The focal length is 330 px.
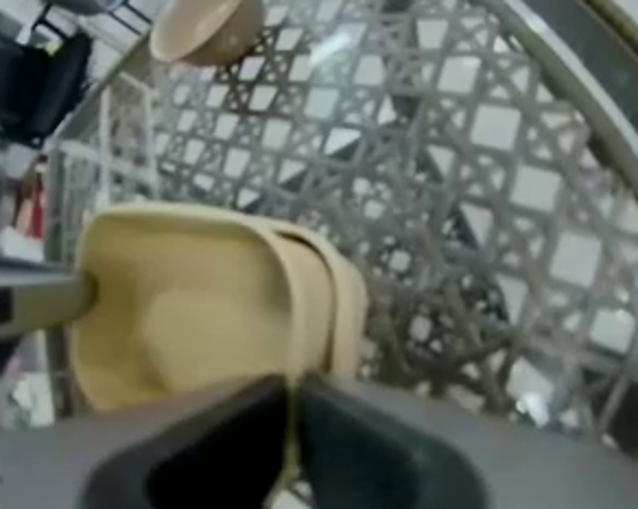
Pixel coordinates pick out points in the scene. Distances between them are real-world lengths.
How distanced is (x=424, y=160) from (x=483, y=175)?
3.5cm

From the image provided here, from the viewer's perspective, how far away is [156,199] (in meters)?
0.29

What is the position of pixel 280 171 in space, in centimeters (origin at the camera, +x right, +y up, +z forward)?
(-2.7, 6.0, 23.0)

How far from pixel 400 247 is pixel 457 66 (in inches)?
4.70

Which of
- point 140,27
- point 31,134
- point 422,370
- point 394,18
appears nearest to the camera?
point 422,370

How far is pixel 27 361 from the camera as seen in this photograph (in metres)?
1.29

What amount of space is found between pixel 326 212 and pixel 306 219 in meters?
0.01

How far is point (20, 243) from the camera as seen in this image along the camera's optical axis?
40.98 inches

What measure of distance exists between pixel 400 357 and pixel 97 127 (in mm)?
455

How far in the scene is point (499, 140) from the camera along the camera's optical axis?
165 mm

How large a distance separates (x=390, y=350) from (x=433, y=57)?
18.3cm

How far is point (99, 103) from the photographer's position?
372mm

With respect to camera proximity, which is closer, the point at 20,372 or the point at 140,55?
the point at 140,55

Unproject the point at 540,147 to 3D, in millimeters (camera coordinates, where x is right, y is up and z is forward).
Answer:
(120, 55, 154)

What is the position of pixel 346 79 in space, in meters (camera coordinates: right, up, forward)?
(0.021, 0.124, 0.214)

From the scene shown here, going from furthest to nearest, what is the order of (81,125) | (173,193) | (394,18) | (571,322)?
1. (81,125)
2. (173,193)
3. (394,18)
4. (571,322)

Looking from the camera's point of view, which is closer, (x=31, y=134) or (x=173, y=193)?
(x=173, y=193)

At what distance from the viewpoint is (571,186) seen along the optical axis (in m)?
0.15

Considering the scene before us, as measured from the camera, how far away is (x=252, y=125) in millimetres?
248

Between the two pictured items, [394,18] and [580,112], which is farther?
[394,18]

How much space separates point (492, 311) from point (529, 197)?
62 millimetres

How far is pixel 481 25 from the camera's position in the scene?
0.17m

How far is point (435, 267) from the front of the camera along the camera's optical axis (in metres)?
0.18
